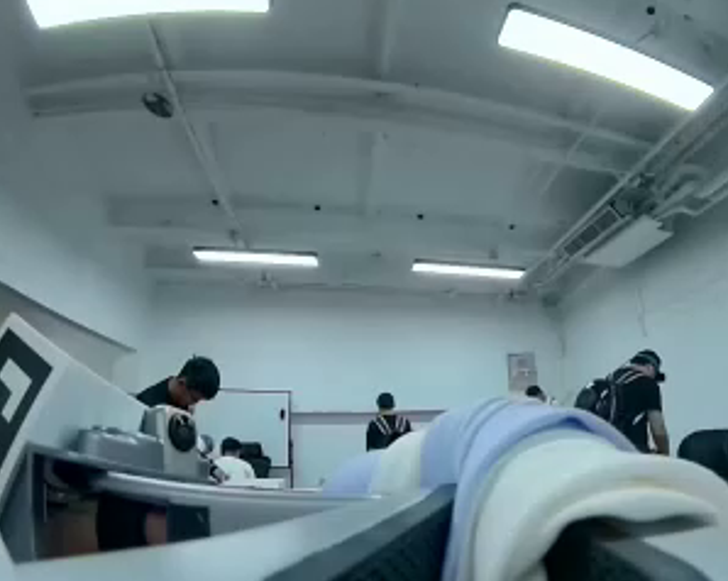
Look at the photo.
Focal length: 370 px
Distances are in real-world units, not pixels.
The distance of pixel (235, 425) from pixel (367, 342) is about 1.7 m.
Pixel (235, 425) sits 4.1 m from the camera.
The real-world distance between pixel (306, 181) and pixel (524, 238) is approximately 2.3 m.
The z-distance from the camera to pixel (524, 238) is 3.8 m.
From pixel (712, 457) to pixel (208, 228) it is 4.3 m.
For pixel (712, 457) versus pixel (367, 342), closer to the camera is pixel (712, 457).
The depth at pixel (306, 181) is 3.4 m.
